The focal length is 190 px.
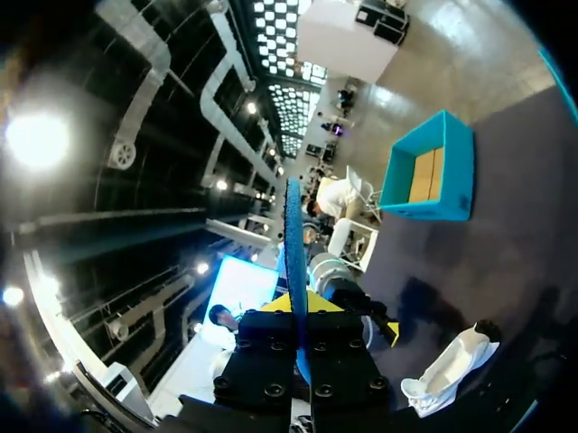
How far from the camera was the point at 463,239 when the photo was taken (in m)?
0.378

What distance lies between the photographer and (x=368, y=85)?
5.069 metres

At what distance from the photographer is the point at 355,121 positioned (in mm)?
5977

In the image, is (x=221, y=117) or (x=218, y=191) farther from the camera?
(x=218, y=191)

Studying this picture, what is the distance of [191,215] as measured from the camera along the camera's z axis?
6063 mm

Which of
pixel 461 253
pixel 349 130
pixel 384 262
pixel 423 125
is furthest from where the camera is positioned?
pixel 349 130

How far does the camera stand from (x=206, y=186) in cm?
636.5

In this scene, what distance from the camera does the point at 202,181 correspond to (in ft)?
20.185

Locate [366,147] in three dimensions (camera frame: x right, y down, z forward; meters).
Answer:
(1.617, -1.873, 4.337)

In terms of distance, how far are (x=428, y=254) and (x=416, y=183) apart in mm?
322

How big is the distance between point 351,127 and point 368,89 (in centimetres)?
160.7

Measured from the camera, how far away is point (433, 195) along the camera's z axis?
55.7cm

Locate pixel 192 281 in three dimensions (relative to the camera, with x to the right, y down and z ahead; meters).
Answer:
(-4.208, 2.320, 6.225)

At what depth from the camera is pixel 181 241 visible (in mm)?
5534

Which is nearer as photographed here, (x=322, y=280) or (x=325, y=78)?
(x=322, y=280)

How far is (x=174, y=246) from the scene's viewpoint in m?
5.282

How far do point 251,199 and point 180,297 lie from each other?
500.6 cm

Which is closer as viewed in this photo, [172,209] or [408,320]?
[408,320]

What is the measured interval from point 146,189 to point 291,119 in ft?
20.941

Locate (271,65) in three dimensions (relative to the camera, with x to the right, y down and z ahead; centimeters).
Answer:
(-117.3, -603.7, 542.2)

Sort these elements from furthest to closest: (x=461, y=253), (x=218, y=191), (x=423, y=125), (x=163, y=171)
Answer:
(x=218, y=191), (x=163, y=171), (x=423, y=125), (x=461, y=253)

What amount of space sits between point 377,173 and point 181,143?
557.3 cm

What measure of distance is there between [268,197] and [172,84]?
5.846m
